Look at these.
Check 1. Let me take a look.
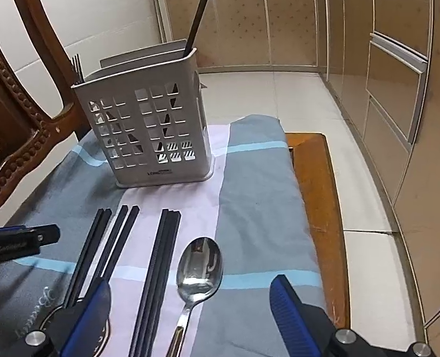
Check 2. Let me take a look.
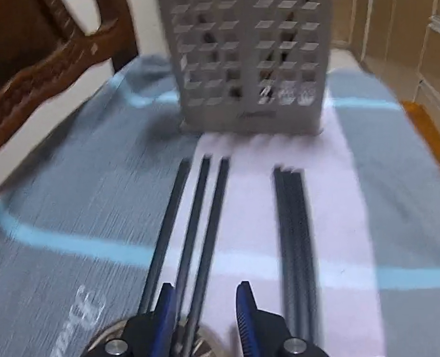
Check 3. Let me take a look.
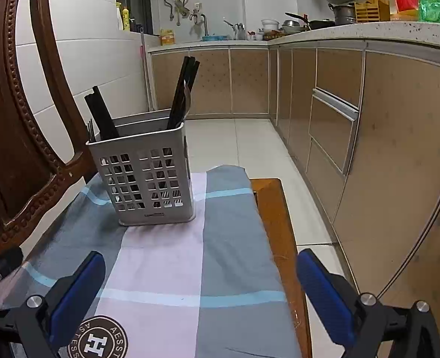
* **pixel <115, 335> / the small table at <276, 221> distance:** 28 centimeters
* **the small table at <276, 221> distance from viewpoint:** 36 centimeters
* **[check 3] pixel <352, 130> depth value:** 65 centimeters
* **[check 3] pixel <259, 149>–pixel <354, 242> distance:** 108 centimeters
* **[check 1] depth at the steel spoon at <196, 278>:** 23 centimeters
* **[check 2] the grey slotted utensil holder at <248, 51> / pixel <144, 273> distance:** 18 centimeters
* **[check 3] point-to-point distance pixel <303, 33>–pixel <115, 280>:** 124 centimeters
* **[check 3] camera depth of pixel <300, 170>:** 132 centimeters
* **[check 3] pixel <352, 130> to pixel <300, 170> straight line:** 68 centimeters
